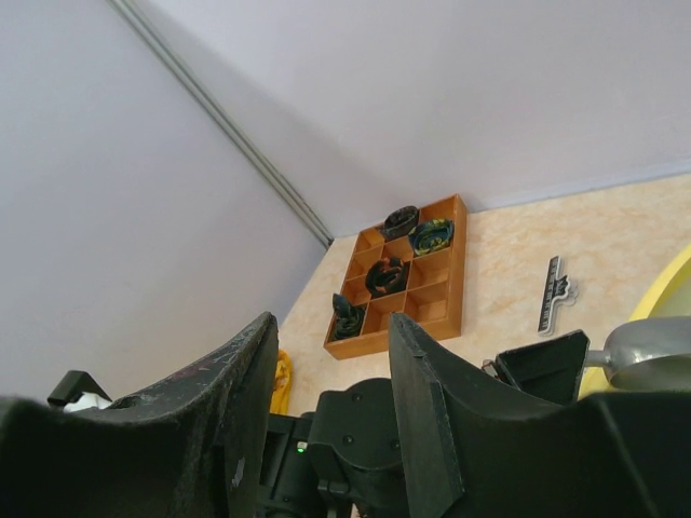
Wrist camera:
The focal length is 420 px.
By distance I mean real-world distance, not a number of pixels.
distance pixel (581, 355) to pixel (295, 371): 65.7 centimetres
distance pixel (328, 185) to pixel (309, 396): 53.9 centimetres
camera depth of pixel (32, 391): 74.4 centimetres
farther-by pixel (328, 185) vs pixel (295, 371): 20.4 centimetres
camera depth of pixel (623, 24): 57.0 centimetres
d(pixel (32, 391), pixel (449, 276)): 76.5 centimetres
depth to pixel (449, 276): 73.4 centimetres
